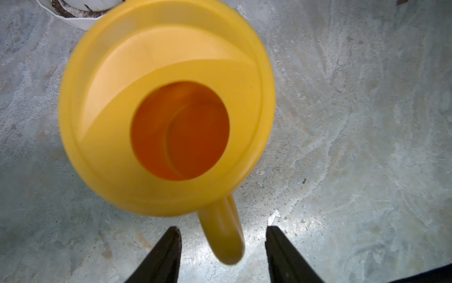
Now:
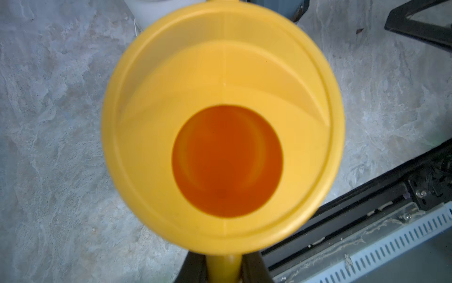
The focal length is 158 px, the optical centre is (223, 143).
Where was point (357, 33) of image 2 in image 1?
[398, 5]
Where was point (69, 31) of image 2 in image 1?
out of view
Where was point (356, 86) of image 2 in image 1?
[385, 95]
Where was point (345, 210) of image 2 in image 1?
out of view
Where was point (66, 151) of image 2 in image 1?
out of view
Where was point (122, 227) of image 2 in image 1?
out of view
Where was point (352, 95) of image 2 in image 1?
[375, 111]
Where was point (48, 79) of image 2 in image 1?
out of view
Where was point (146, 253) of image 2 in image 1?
out of view
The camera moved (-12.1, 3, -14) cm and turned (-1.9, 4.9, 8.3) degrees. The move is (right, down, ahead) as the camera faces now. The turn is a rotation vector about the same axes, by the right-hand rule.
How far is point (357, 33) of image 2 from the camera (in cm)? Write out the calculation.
Same point in image 1: (398, 5)
Lens distortion: small, but non-square pixels can throw off triangulation
Depth by eye ≈ 34.9 cm
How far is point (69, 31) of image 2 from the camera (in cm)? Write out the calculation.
Same point in image 1: out of view, so can't triangulate
Depth by eye ≈ 32.9 cm
